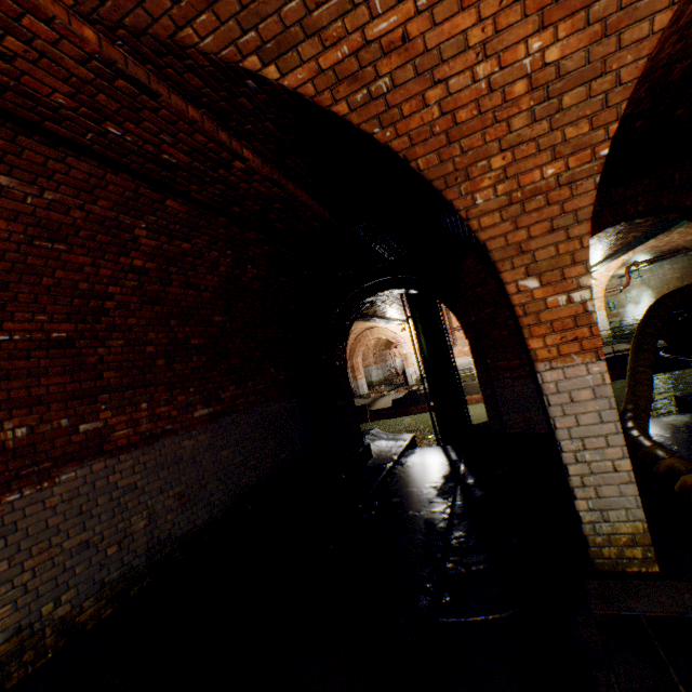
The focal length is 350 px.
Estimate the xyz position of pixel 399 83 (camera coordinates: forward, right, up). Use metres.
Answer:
(2.24, 0.35, 1.70)

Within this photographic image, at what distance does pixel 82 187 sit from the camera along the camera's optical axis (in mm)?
3018

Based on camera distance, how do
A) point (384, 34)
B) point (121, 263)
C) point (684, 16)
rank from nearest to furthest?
1. point (384, 34)
2. point (684, 16)
3. point (121, 263)

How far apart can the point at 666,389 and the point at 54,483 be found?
22.2 m

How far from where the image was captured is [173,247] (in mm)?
4195

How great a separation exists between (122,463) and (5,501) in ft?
3.55

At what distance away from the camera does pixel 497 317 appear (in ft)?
23.8

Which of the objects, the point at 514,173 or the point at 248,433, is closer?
the point at 514,173

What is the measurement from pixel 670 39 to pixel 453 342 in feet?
64.9

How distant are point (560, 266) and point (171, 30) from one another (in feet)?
9.68

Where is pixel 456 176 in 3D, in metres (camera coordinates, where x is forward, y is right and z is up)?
(2.56, 0.82, 1.25)

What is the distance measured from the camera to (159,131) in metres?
2.63

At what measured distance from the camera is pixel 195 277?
15.8ft

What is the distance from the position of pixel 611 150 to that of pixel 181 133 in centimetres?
582

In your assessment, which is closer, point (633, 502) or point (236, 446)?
point (633, 502)

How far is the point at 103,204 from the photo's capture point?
325cm

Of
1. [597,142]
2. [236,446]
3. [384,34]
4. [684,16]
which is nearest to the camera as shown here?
[384,34]

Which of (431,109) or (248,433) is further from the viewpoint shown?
(248,433)

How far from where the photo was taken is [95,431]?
155 inches

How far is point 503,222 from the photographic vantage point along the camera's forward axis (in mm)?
2631

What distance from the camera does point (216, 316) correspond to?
18.3 feet

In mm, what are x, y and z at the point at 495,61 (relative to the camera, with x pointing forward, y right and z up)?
(2125, 920, 1750)

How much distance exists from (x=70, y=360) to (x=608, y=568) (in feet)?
17.4
